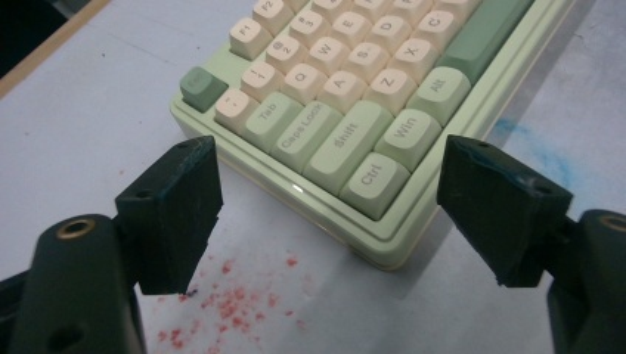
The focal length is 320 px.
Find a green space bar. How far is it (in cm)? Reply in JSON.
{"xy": [473, 49], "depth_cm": 13.0}
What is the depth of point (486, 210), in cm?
8.5
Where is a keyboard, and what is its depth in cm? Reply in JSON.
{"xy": [337, 86], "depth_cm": 14.0}
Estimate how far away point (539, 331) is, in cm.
10.5
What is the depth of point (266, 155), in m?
0.140
